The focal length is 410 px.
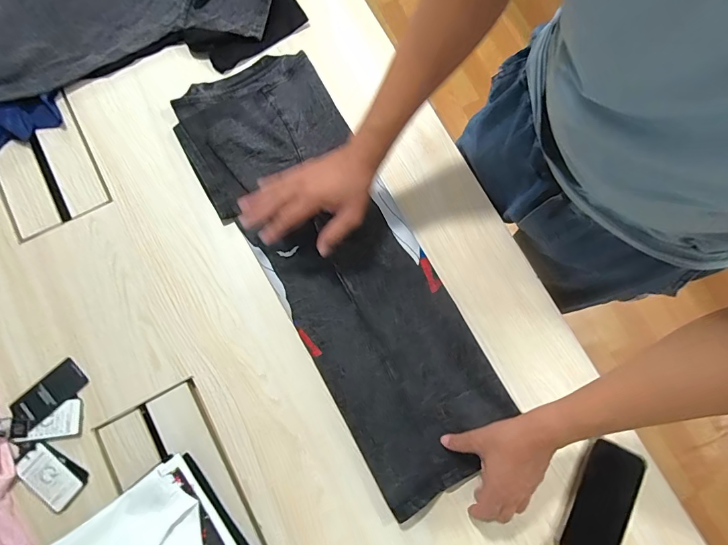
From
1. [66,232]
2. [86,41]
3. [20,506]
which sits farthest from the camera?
[86,41]

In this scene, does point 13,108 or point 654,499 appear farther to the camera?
point 13,108

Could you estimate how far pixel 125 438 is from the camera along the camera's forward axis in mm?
570

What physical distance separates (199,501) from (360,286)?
34.1 centimetres

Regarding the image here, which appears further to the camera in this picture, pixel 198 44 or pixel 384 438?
pixel 198 44

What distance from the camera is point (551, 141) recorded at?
0.454m

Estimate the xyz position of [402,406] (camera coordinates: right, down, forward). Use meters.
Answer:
(0.055, 0.191, 0.578)

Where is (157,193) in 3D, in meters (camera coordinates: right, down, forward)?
(-0.327, -0.126, 0.645)

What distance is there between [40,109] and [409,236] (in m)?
0.617

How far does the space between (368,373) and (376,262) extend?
164 millimetres

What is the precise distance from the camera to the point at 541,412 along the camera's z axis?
46.0 cm

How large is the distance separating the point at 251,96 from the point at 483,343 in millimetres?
534

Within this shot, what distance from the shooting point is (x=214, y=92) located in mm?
666

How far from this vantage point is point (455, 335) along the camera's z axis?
592 mm

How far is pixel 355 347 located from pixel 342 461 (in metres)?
0.165

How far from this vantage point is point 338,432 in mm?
593

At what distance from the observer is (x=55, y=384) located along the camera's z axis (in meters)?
0.577

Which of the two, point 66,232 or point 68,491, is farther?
point 66,232

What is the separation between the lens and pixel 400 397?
0.579m

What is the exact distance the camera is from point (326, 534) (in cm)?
55.7

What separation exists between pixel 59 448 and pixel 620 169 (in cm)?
75.3

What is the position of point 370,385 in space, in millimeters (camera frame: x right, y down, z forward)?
(9, 161, 577)

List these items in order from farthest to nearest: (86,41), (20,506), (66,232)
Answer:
(86,41), (66,232), (20,506)
